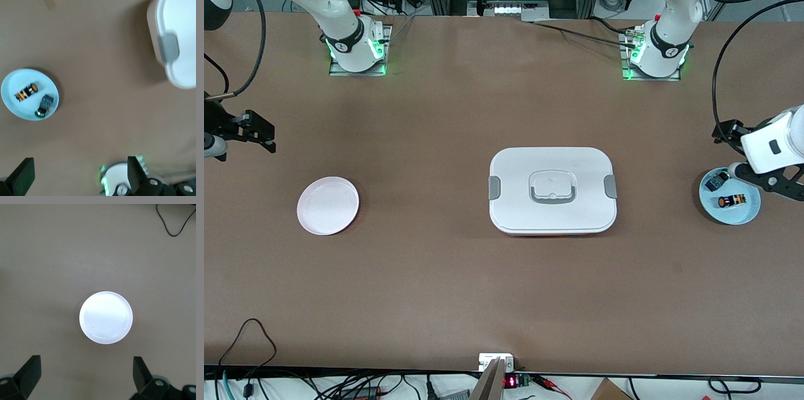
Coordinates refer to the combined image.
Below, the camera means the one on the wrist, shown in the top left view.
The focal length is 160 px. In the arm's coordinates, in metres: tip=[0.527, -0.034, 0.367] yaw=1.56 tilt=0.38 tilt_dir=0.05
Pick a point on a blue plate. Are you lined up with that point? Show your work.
Blue plate: pixel (21, 81)
Spot straight below the gripper: (85, 66)
Error right in the picture ≈ -0.208 m
Error up in the picture ≈ -0.045 m
Picture right, in the arm's axes = (cos(yaw), sin(yaw)) = (cos(1.56), sin(1.56)) = (0.011, 1.000)
Picture up, in the arm's axes = (-sin(yaw), cos(yaw)) = (-1.000, 0.011)
Move = error right × picture right + error up × picture up = -0.208 × (0.011, 1.000) + (-0.045) × (-1.000, 0.011) = (0.043, -0.208) m
Target = tip + move = (0.527, -0.034) + (0.043, -0.208) = (0.570, -0.242) m
Length of the move = √(0.043² + (-0.208)²) = 0.212 m
Lined up (within 0.02 m)? 0.212 ≥ 0.02, so no
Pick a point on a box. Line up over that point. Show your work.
Box: pixel (192, 41)
Spot straight below the gripper: (85, 66)
Error right in the picture ≈ 0.231 m
Error up in the picture ≈ 0.088 m
Picture right, in the arm's axes = (cos(yaw), sin(yaw)) = (cos(1.56), sin(1.56)) = (0.011, 1.000)
Picture up, in the arm's axes = (-sin(yaw), cos(yaw)) = (-1.000, 0.011)
Move = error right × picture right + error up × picture up = 0.231 × (0.011, 1.000) + 0.088 × (-1.000, 0.011) = (-0.085, 0.232) m
Target = tip + move = (0.527, -0.034) + (-0.085, 0.232) = (0.442, 0.198) m
Length of the move = √((-0.085)² + 0.232²) = 0.247 m
Lined up before moving (within 0.02 m)? 0.247 ≥ 0.02, so no
